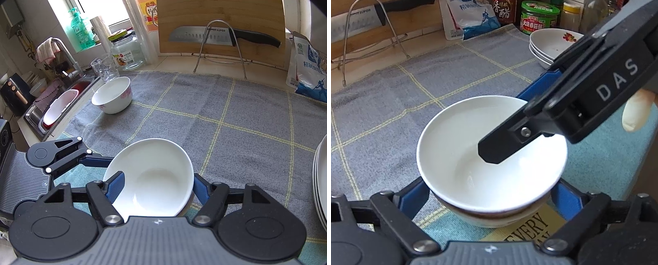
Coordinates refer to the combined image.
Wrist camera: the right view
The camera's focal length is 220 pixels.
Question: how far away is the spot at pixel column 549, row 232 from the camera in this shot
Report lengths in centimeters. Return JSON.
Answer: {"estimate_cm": 18.6}

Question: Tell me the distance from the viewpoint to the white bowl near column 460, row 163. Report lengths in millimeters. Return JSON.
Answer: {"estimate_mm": 174}

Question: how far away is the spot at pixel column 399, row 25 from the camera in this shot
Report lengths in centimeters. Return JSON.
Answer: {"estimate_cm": 38.5}

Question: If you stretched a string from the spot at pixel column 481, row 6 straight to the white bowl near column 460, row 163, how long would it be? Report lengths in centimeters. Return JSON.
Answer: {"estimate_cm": 47.7}

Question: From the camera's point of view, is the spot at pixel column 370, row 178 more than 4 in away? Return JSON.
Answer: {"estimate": true}

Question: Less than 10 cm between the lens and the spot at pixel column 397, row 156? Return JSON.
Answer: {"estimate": false}

